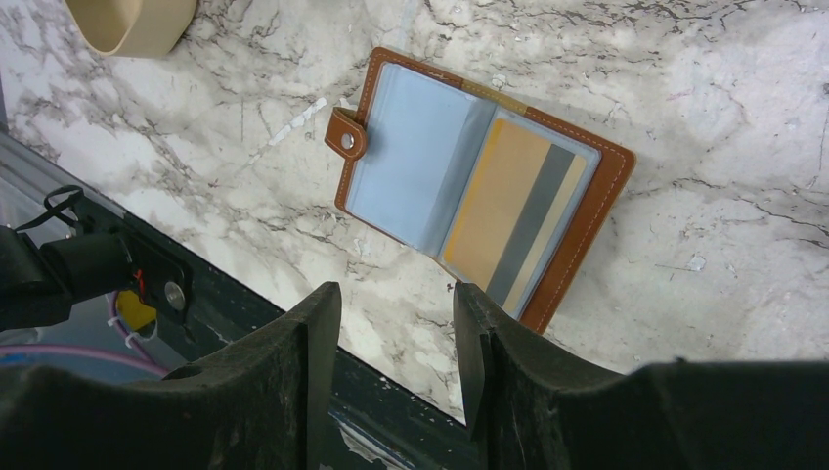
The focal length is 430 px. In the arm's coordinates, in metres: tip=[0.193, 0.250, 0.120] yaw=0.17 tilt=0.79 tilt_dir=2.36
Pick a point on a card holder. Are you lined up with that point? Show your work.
Card holder: at (488, 183)
Going straight down, the gripper lands at: (485, 236)
Offset right in the image: about -0.001 m
Offset up in the image: about 0.028 m
Image right, in the arm's axes = (cos(yaw), sin(yaw)) = (cos(0.17), sin(0.17)) = (0.986, 0.169)
Image up, in the arm's axes = (-sin(yaw), cos(yaw)) = (-0.169, 0.986)
Move = offset right * image right + offset up * image up = -0.001 * (0.986, 0.169) + 0.028 * (-0.169, 0.986) = (-0.006, 0.027) m
Target = tip + move = (0.193, 0.250) + (-0.006, 0.027) = (0.187, 0.277) m
Length of the move = sqrt((-0.006)^2 + 0.027^2) = 0.028 m
Lined up (within 0.02 m)? 0.028 >= 0.02, so no
